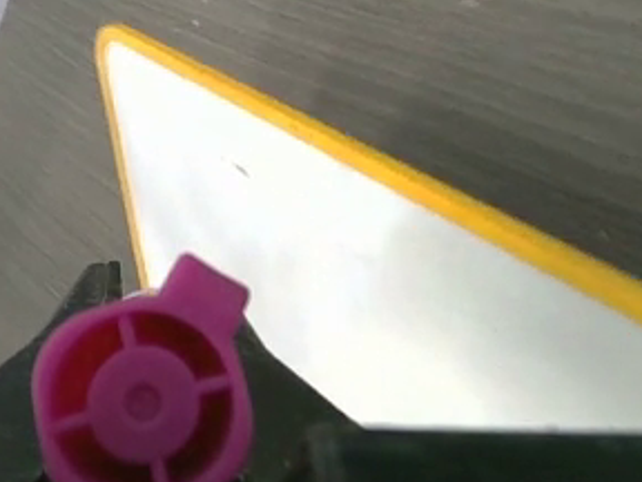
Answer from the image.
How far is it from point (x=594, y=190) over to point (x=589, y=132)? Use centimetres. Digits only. 2.2
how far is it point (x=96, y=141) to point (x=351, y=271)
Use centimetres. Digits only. 34.5
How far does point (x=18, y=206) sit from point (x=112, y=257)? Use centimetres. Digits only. 12.7
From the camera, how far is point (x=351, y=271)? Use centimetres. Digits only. 24.9
